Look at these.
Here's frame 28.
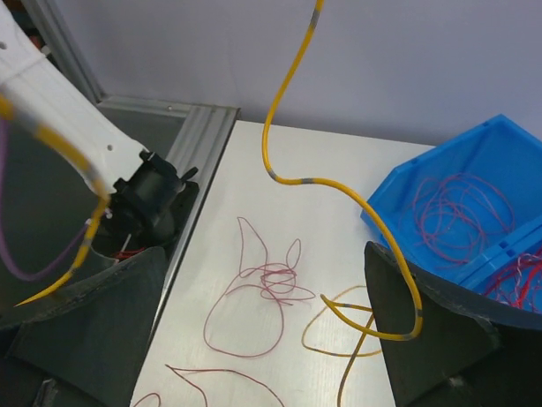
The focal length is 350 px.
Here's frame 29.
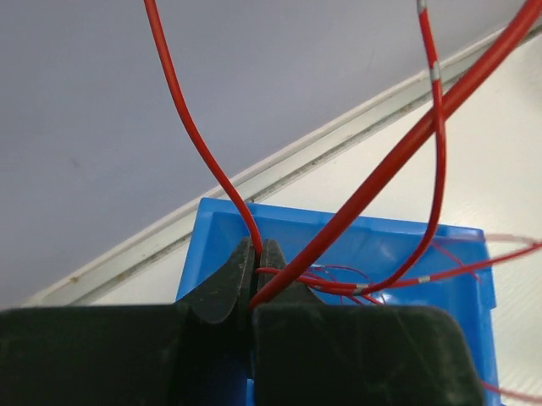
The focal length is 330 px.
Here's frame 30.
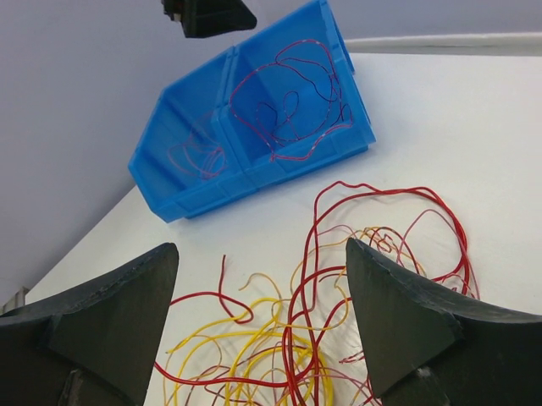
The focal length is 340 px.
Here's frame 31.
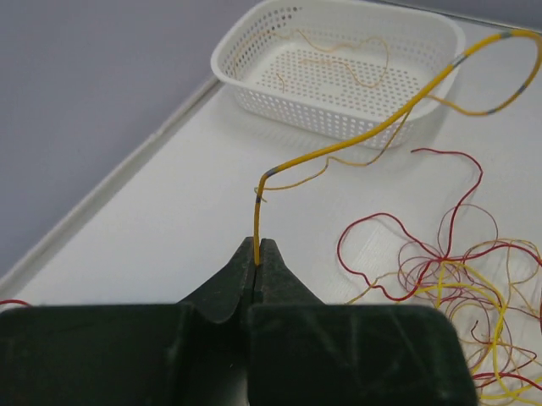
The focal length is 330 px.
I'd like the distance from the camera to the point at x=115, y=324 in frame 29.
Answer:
Around 3.2 cm.
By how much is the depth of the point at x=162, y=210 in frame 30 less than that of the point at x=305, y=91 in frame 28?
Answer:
15.0 cm.
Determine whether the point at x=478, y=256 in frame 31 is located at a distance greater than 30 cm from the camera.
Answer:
Yes.
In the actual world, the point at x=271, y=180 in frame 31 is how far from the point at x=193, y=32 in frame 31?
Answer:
Around 30.0 cm.
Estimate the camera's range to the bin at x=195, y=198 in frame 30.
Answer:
Around 43.9 cm.
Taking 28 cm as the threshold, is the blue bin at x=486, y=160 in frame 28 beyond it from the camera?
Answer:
Yes.
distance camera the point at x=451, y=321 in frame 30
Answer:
Around 6.2 cm.
